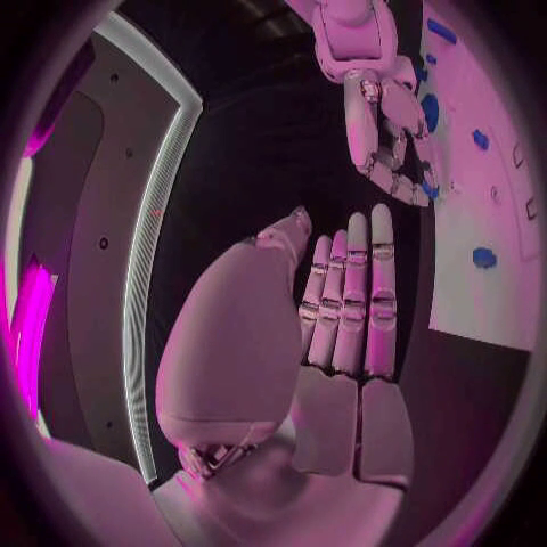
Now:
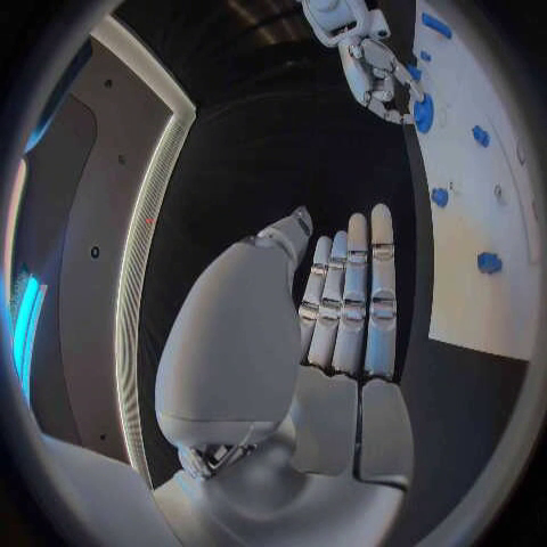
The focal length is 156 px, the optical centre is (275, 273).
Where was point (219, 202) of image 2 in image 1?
[227, 194]
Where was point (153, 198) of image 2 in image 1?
[160, 190]
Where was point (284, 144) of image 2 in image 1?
[292, 137]
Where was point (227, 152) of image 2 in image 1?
[235, 144]
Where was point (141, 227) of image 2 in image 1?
[149, 218]
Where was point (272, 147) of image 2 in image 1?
[280, 141]
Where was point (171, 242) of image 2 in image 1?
[179, 233]
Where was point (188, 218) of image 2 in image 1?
[196, 210]
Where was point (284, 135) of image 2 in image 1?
[292, 128]
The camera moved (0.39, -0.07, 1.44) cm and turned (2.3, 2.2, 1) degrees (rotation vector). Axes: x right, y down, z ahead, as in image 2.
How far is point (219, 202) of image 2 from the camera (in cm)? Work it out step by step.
Match in image 1: (227, 194)
Lens distortion: too large to triangulate
Depth ≈ 76.4 cm
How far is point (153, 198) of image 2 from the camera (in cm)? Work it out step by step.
Match in image 1: (160, 190)
Lens distortion: too large to triangulate
Depth ≈ 107.7 cm
